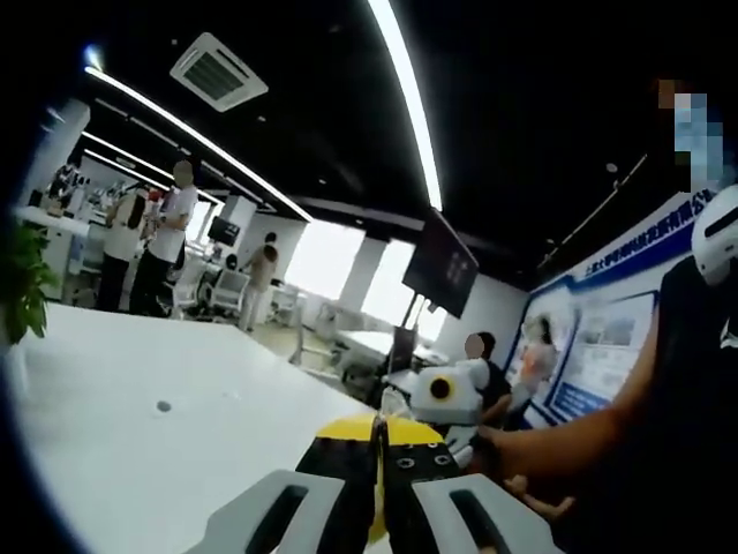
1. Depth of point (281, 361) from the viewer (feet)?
Relative to the camera, point (281, 361) sits at a depth of 3.4 feet.
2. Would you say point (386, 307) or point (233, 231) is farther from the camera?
Of point (386, 307) and point (233, 231), the more remote from the camera is point (386, 307).
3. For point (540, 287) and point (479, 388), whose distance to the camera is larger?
Of point (540, 287) and point (479, 388), the one with the larger depth is point (540, 287).
